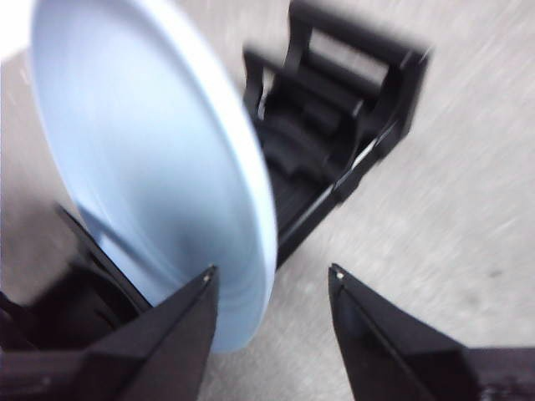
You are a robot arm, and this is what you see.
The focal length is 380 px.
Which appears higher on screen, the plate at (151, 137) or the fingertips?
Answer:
the plate at (151, 137)
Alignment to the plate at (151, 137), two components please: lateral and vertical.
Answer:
67 millimeters left; 32 millimeters up
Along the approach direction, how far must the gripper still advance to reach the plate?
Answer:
about 92 millimeters
